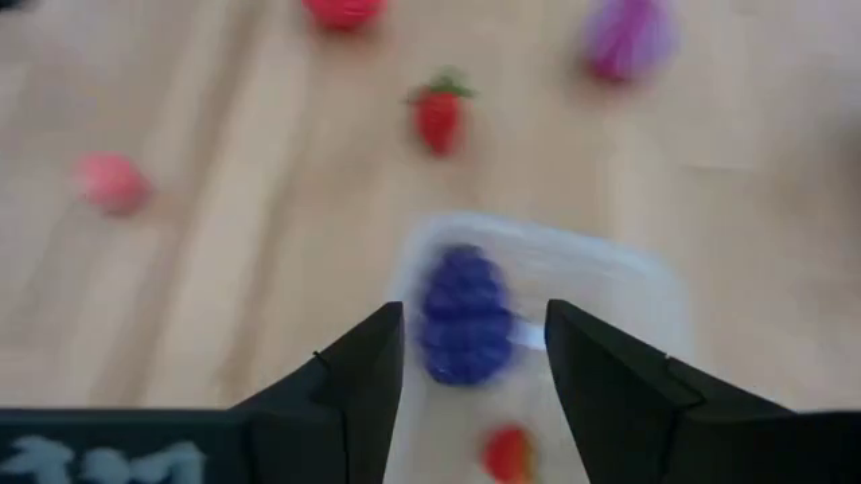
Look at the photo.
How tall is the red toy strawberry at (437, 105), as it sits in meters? ~0.028 metres.
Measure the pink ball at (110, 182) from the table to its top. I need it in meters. ~0.026 metres.
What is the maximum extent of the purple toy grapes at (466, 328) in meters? ~0.059 metres.
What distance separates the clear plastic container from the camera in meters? ~0.206 metres.
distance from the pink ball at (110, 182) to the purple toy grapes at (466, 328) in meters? ~0.201 metres.
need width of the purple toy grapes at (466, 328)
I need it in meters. ~0.038 metres.
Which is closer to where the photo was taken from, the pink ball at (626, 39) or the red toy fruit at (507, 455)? The red toy fruit.
